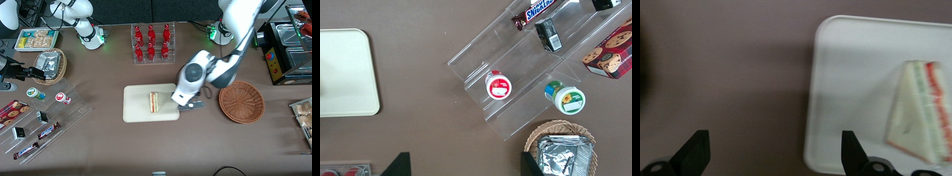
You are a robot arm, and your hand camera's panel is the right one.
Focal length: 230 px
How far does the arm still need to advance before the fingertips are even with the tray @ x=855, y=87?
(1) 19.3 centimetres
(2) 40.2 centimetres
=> 1
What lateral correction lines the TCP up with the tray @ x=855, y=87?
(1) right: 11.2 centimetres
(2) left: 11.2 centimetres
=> 1
